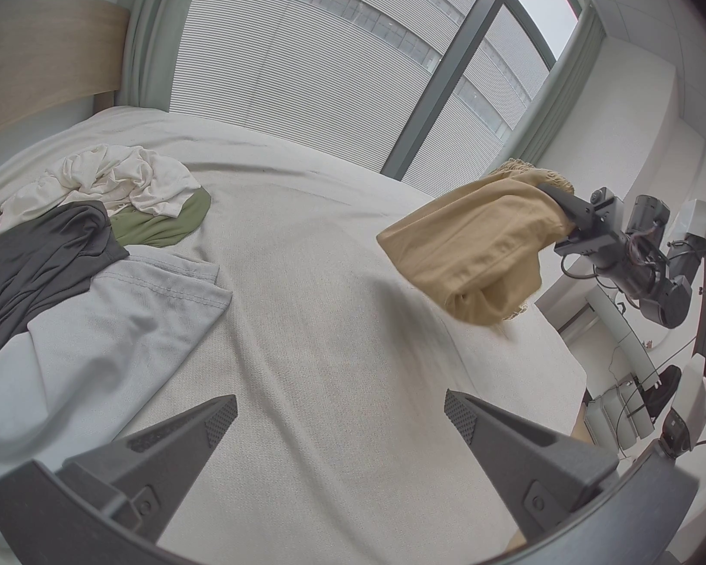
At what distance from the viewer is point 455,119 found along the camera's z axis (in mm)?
1165

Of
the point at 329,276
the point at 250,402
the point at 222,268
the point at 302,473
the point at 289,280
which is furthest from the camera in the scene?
the point at 329,276

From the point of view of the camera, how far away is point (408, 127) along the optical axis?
4.038ft

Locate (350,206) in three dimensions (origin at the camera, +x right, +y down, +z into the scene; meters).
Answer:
(-0.004, -0.206, 0.591)

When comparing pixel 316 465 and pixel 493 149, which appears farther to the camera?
pixel 493 149

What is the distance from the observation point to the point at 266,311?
9.85 inches

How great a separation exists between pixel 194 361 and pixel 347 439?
0.165 meters

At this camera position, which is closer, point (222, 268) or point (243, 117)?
point (222, 268)

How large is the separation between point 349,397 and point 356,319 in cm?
11.4

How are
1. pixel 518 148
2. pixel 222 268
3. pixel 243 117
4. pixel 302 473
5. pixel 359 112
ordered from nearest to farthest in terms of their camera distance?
1. pixel 302 473
2. pixel 222 268
3. pixel 243 117
4. pixel 359 112
5. pixel 518 148

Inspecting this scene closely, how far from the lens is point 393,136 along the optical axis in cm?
126.9

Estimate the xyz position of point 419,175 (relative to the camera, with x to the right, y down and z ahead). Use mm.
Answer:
(457, -728, 1414)

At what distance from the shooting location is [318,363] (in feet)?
0.773

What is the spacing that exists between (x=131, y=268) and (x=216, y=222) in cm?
17.2

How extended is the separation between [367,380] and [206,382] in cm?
17.3

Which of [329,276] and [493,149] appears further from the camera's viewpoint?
[493,149]

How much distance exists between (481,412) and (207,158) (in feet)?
2.136

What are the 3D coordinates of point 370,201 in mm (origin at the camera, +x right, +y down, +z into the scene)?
(58, -262, 706)

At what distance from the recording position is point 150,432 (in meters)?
0.041

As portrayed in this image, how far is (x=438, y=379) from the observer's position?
0.981ft

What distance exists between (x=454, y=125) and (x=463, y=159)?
265 mm

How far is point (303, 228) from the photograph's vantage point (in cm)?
41.0

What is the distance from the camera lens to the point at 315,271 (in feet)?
1.115
